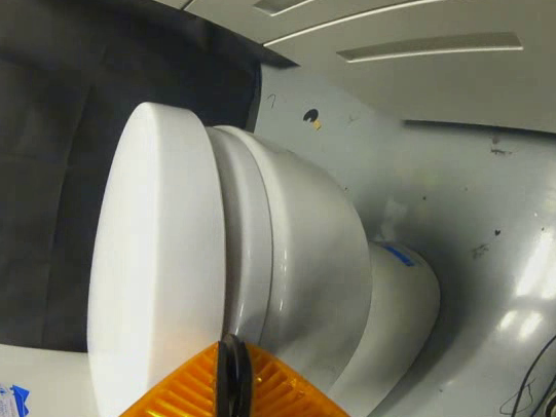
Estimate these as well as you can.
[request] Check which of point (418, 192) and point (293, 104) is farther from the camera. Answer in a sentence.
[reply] Point (293, 104) is farther.
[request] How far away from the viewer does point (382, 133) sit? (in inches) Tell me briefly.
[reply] Approximately 20.6 in.
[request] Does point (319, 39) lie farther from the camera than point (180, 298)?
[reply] Yes.
